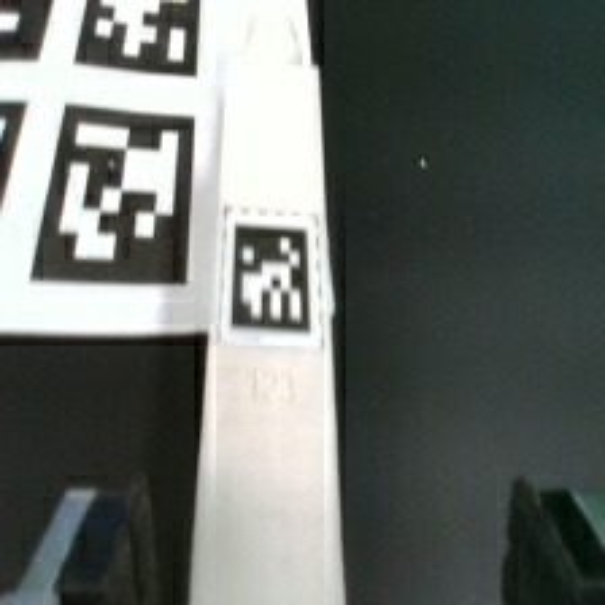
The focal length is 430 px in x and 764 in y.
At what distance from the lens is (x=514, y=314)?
0.517ft

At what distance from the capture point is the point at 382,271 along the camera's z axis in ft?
0.512

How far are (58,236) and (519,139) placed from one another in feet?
0.618

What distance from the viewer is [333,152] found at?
6.88 inches

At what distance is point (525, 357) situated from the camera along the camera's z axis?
0.151 metres

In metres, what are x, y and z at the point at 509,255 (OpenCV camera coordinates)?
(0.079, -0.009, 0.167)

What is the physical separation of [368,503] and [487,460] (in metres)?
0.040

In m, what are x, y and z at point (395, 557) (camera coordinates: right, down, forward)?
(0.025, 0.041, 0.121)

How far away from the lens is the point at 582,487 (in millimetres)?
136

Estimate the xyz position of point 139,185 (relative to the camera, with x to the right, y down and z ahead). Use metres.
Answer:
(-0.060, -0.023, 0.154)

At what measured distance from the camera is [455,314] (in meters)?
0.154

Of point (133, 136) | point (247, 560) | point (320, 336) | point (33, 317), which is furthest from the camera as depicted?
point (133, 136)

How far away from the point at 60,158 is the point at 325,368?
112mm

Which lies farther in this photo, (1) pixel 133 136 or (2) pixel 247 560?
(1) pixel 133 136

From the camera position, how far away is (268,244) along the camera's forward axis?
115mm

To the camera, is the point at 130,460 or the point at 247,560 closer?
the point at 247,560

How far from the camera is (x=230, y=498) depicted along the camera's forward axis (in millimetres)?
90

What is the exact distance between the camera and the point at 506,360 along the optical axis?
150 mm

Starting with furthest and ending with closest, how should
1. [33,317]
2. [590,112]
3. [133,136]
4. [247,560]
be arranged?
[590,112]
[133,136]
[33,317]
[247,560]

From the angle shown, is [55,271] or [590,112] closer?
[55,271]

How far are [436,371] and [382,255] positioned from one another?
3.1 cm

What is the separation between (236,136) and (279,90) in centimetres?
1.9

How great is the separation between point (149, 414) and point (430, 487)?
0.278ft
